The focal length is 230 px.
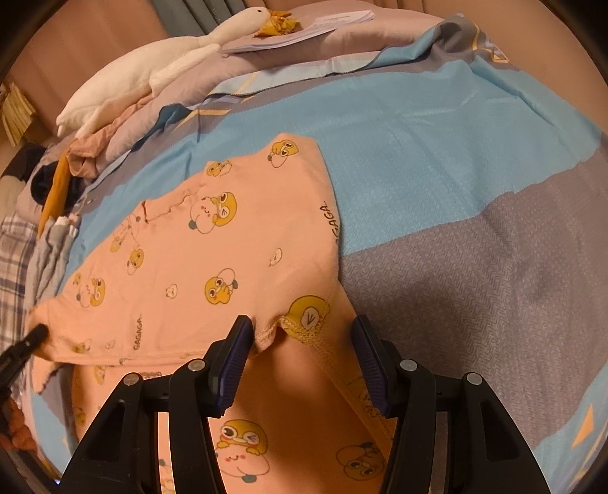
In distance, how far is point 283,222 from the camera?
5.78 inches

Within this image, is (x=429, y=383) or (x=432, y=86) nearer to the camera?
(x=429, y=383)

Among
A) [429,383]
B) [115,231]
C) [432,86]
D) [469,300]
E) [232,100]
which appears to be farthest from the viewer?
[232,100]

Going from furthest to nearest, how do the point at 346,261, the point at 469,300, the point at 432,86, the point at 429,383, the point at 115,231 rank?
1. the point at 115,231
2. the point at 432,86
3. the point at 346,261
4. the point at 469,300
5. the point at 429,383

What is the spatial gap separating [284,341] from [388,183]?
0.406ft

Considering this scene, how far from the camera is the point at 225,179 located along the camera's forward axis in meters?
0.19

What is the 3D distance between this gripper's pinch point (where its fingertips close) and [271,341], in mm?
22

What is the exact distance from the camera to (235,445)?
101mm

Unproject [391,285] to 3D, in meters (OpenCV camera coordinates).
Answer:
(0.048, 0.013, 0.121)

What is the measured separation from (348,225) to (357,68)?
11.29 inches

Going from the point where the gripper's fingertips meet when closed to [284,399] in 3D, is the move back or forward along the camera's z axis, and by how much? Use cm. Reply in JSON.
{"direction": "back", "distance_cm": 2.0}

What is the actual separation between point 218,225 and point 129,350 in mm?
135

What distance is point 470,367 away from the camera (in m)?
0.09

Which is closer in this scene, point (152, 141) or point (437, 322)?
point (437, 322)

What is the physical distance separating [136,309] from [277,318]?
0.15 meters

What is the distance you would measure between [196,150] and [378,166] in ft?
0.73

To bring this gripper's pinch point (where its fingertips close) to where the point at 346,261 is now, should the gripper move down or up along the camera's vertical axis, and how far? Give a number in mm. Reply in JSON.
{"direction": "up", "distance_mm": 36}

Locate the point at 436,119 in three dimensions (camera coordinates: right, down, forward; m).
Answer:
(0.128, -0.137, 0.168)

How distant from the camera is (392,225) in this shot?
13.6 centimetres

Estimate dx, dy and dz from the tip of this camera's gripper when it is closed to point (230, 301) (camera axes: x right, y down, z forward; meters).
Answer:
(-0.048, -0.011, 0.014)

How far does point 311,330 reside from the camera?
0.11 metres

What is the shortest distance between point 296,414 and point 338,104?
0.28 metres

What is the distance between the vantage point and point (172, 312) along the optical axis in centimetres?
15.5

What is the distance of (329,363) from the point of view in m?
0.11

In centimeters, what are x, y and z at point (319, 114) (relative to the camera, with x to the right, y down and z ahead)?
(1.7, -15.5, 21.2)

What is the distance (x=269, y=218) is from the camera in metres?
0.15

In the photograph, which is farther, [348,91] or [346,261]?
[348,91]
